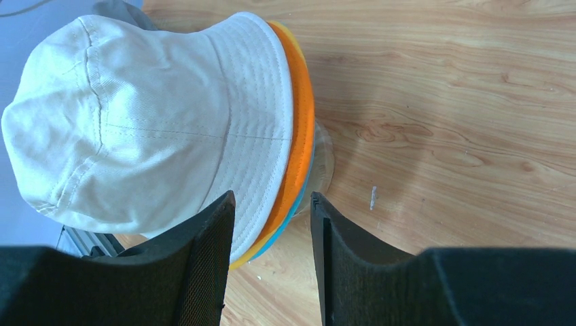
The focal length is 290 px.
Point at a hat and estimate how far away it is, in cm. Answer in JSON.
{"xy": [147, 118], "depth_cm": 17.3}
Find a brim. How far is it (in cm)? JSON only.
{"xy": [303, 138], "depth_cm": 21.9}
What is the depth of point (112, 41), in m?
0.176
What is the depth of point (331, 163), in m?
0.347
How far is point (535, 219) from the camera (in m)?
0.238
